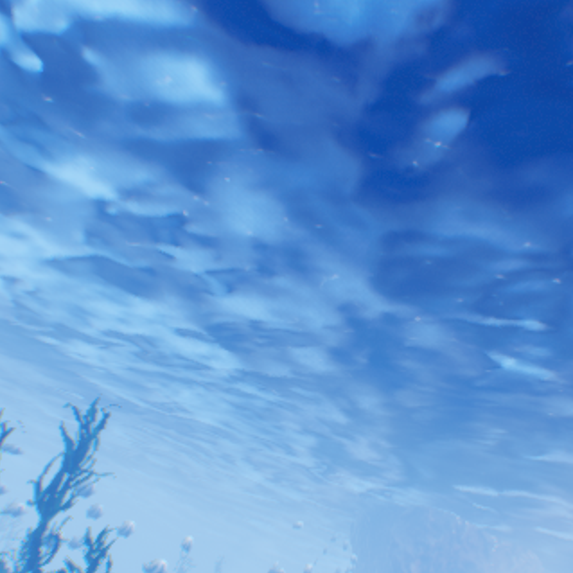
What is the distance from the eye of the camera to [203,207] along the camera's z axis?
41.8 feet

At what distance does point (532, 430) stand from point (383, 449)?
716cm

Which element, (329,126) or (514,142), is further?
(329,126)

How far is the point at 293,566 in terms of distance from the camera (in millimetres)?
71531

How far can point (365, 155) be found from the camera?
385 inches

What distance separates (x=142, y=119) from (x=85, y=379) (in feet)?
61.5

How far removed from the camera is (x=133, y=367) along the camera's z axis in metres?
23.4

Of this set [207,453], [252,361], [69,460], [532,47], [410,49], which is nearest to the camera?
[532,47]

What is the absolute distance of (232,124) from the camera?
10.5 m

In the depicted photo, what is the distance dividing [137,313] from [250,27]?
38.1 feet

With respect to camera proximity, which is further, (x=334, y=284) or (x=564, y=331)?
(x=334, y=284)

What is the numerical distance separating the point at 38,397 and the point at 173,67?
28299 mm

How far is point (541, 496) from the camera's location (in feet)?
64.9

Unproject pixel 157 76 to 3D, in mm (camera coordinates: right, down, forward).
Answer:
(-1968, -3261, 10270)

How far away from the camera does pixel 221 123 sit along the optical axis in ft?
34.6

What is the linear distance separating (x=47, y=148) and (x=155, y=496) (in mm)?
47528

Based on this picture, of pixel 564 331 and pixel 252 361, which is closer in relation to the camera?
pixel 564 331

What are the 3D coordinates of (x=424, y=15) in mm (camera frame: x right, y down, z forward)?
(1781, -3308, 7572)

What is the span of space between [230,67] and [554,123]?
4843 millimetres

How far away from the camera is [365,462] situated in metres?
23.6

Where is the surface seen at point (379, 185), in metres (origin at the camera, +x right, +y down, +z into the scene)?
(1.68, -1.68, 10.21)

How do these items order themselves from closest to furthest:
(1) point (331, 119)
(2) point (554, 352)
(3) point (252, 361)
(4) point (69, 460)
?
(1) point (331, 119), (4) point (69, 460), (2) point (554, 352), (3) point (252, 361)

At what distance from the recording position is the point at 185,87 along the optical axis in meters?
10.2
